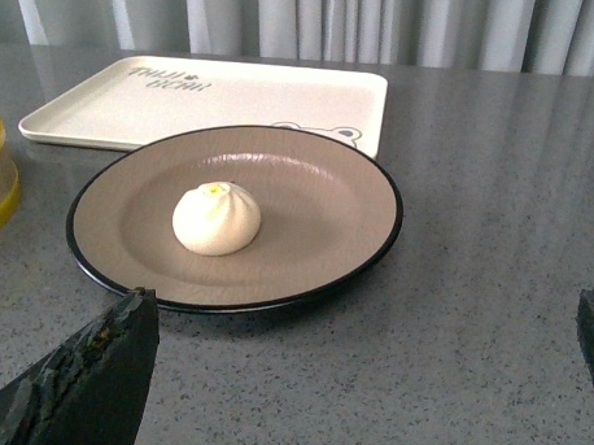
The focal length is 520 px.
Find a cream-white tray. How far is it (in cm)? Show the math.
Pixel: (143, 100)
Endpoints: (53, 101), (383, 109)
Size in pixels = sqrt((383 - 53)**2 + (109 - 101)**2) = 330 px
True size ~ 38.3 cm
Depth = focal length * true size / size in pixels = 520 * 38.3 / 330 = 60.4 cm
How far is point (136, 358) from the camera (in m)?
0.09
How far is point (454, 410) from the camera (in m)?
0.27
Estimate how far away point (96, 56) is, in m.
0.79
